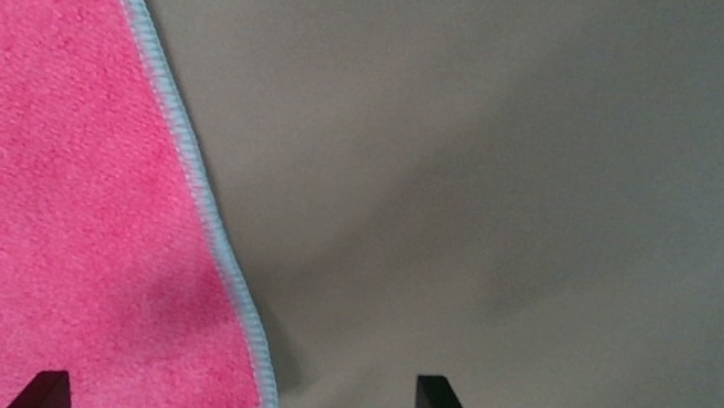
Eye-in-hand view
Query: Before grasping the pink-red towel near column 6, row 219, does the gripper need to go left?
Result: Yes
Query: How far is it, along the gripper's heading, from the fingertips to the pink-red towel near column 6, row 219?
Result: Around 1.3 centimetres
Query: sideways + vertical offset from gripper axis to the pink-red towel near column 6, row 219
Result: Left: 7.0 centimetres; up: 4.5 centimetres
